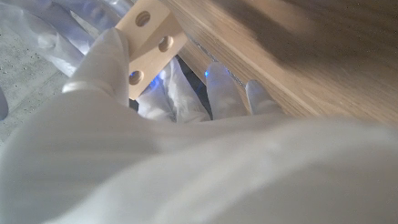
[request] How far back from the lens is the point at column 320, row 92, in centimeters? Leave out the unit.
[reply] 18.4
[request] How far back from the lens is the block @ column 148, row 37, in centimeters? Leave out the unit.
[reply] 12.6
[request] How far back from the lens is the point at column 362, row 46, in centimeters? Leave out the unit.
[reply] 12.2
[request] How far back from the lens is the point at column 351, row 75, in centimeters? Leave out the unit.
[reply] 14.3
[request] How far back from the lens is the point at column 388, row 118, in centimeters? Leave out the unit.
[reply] 13.9
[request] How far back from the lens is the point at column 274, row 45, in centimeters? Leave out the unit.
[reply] 19.8
